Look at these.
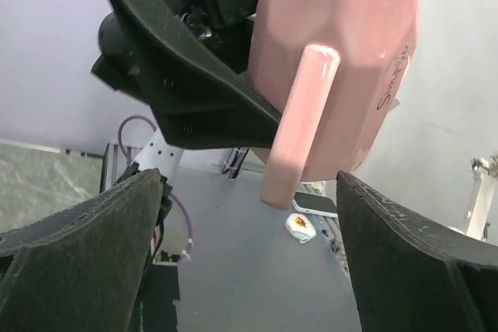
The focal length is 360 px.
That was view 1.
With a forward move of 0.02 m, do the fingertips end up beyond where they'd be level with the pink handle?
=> no
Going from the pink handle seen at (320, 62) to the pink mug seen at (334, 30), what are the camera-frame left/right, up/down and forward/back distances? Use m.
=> right: 0.005 m, up: 0.012 m and back: 0.002 m
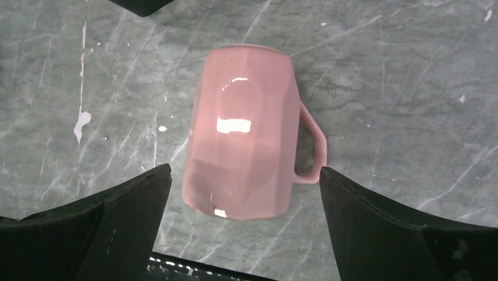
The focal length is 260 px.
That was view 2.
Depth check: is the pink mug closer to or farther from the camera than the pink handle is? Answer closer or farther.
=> closer
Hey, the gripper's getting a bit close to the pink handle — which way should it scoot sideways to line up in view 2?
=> right
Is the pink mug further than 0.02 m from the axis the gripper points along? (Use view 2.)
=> no
